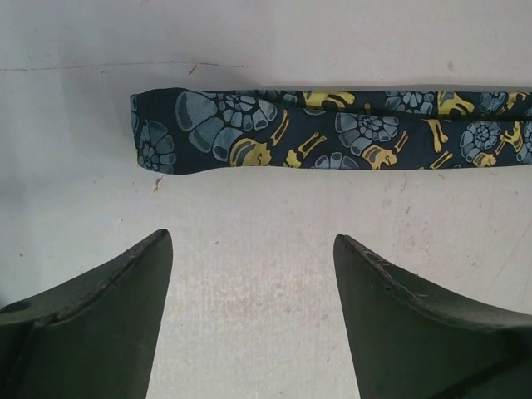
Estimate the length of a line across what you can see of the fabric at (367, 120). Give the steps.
Actual size ~ 4.8 cm
Opposite edges: (367, 91), (367, 169)
Size in pixels = 169 - 91 = 78 px
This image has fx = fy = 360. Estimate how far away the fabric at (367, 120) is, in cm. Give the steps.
Distance from the camera = focal length * actual size / size in pixels = 360 * 4.8 / 78 = 22.2 cm
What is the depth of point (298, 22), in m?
0.201
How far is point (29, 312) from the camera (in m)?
0.069
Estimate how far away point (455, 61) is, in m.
0.247
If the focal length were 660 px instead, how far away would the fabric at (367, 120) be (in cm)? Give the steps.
Distance from the camera = focal length * actual size / size in pixels = 660 * 4.8 / 78 = 40.6 cm
